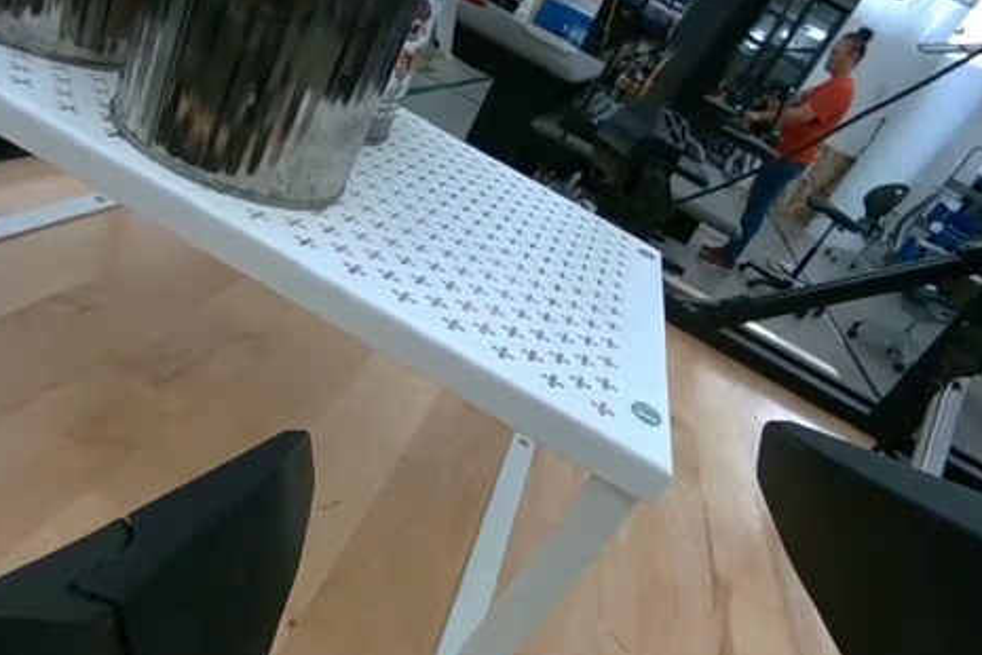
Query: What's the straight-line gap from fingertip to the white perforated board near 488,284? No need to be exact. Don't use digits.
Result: Thirteen centimetres
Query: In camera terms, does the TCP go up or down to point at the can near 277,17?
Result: Up
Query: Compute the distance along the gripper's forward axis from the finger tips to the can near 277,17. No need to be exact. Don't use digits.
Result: Ten centimetres
